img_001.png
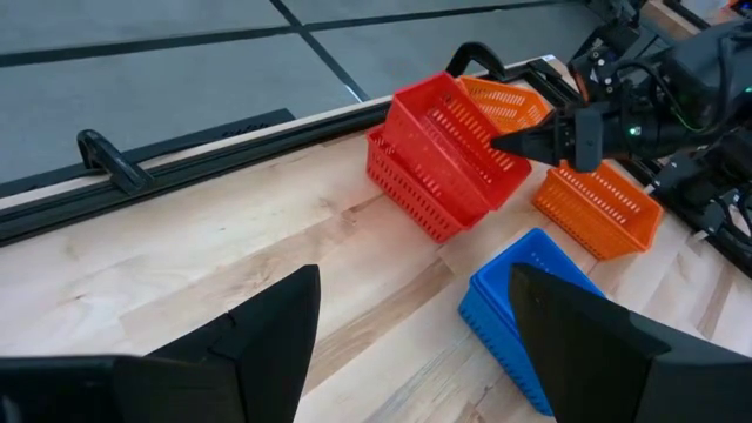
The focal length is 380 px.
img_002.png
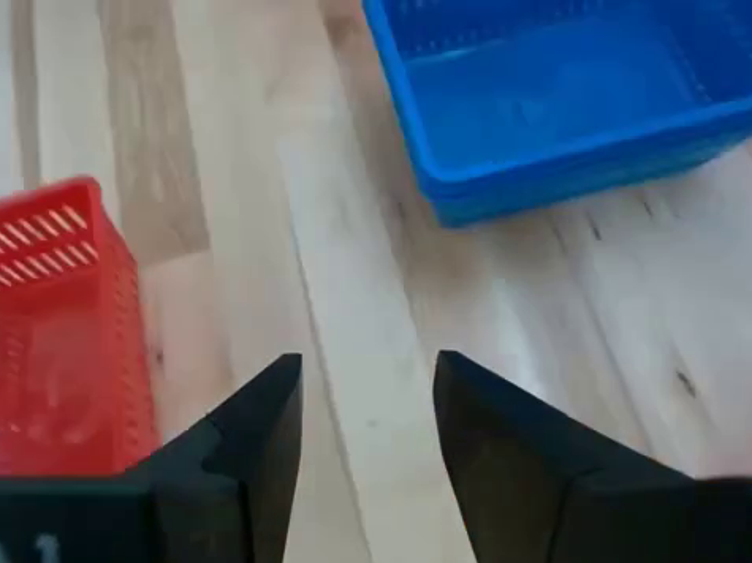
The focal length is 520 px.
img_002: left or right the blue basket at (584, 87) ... right
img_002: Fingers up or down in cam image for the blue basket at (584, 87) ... up
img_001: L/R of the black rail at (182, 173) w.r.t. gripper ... left
